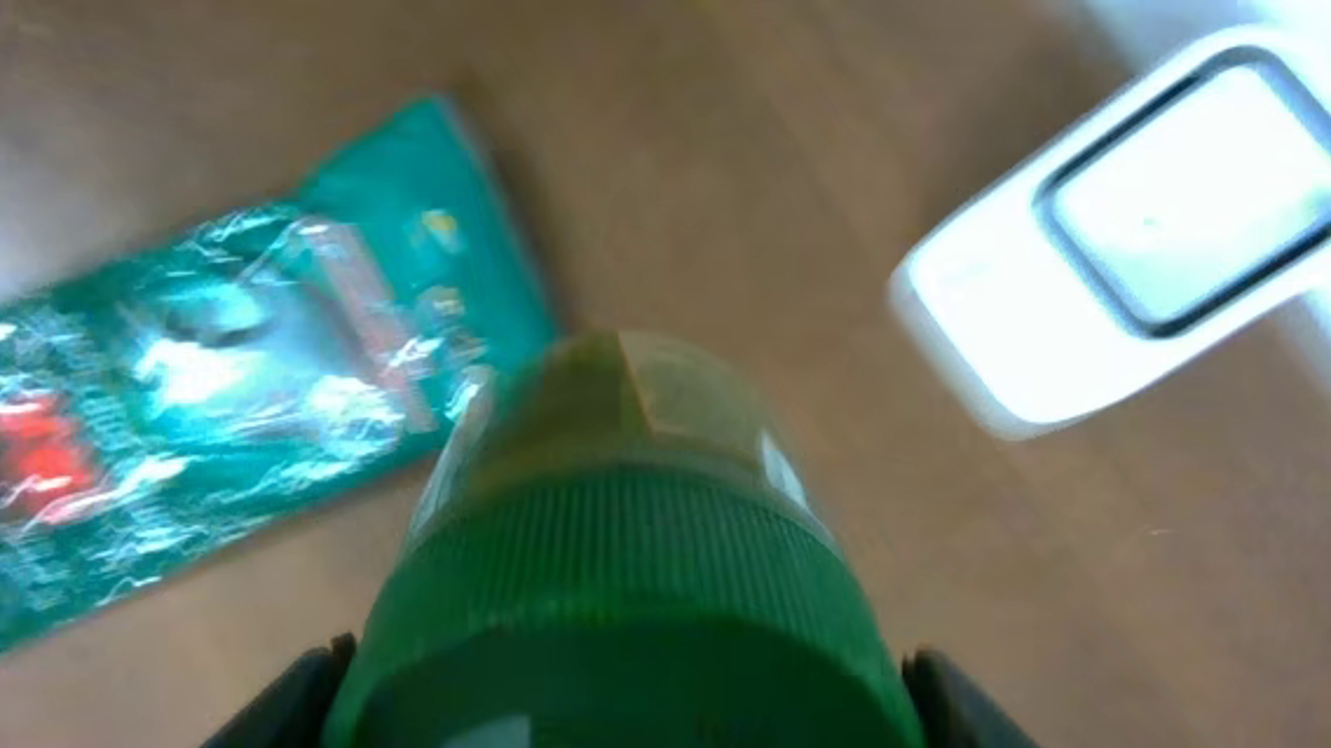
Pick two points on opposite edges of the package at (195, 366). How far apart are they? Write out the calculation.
Actual span ≈ 13.0 cm
Edges: (142, 254), (268, 521)
Span in pixels = √((268 - 142)² + (521 - 254)²) = 295 px
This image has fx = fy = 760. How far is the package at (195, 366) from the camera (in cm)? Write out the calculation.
Depth = focal length × actual span / span in pixels = 760 × 13.0 / 295 = 33.5 cm
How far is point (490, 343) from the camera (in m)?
0.318
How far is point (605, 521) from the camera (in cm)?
7.6
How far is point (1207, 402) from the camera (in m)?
0.329
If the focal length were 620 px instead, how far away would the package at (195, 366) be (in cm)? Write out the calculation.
Depth = focal length × actual span / span in pixels = 620 × 13.0 / 295 = 27.3 cm
